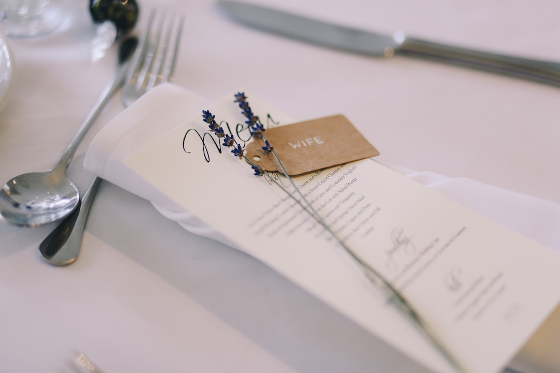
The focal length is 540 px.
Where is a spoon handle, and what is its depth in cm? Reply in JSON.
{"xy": [100, 102], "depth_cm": 35.8}
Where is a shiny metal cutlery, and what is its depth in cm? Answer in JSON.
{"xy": [135, 85], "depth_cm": 37.0}
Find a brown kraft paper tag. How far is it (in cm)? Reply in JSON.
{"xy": [311, 146], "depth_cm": 29.8}
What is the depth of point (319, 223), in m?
0.261
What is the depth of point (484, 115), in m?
0.375
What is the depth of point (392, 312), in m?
0.237
